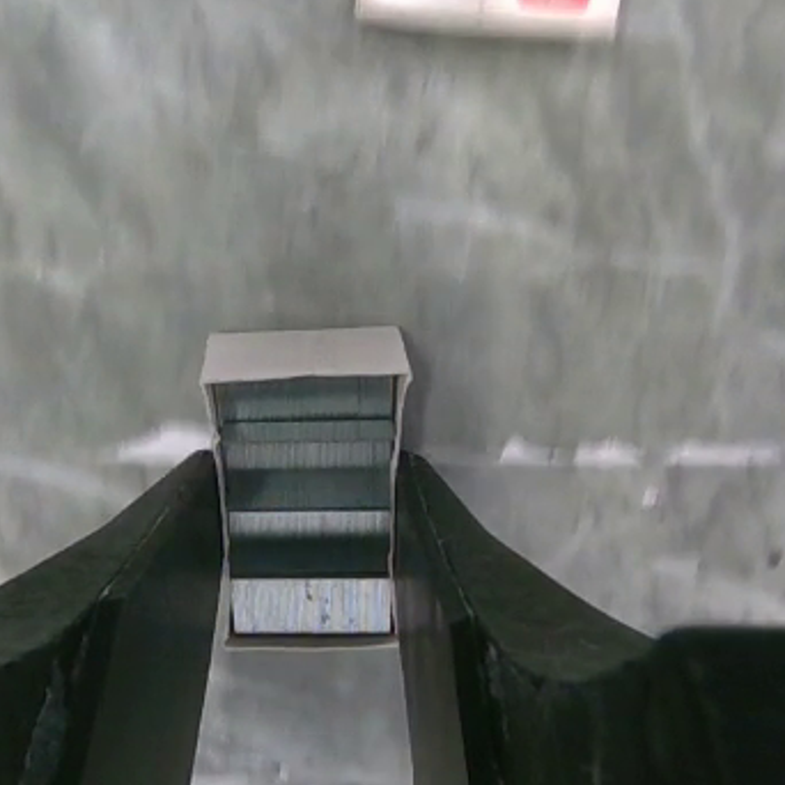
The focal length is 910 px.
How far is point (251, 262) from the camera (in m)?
0.137
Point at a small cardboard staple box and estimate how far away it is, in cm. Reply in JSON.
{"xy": [304, 402], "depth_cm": 13.1}
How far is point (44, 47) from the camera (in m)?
0.125
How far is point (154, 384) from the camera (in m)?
0.147
